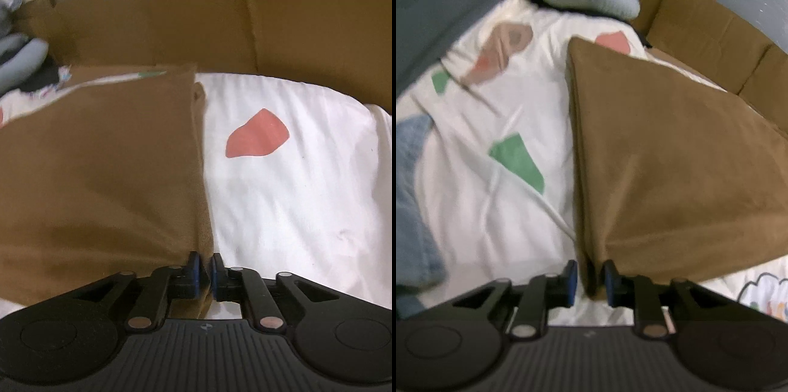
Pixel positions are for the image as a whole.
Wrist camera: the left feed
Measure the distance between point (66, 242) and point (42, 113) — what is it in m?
0.30

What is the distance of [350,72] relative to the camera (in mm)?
200

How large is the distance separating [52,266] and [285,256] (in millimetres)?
200

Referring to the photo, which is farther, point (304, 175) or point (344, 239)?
point (304, 175)

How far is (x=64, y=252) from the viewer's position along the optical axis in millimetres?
167

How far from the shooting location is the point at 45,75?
0.43 meters

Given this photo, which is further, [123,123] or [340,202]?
[123,123]

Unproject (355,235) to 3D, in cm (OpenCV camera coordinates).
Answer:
(13.5, 3.3, 15.2)

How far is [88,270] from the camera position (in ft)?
0.50

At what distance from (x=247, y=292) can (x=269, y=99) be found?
242mm

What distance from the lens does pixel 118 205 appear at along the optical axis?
0.595 feet

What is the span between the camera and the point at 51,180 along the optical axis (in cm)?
21.8

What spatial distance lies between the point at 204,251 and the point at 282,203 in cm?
8.5

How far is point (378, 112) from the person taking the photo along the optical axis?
0.19 metres

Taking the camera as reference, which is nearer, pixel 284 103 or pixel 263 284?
pixel 263 284

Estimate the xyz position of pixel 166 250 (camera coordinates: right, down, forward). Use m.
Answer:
(-0.021, 0.038, 0.152)

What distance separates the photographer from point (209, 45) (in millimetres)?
297
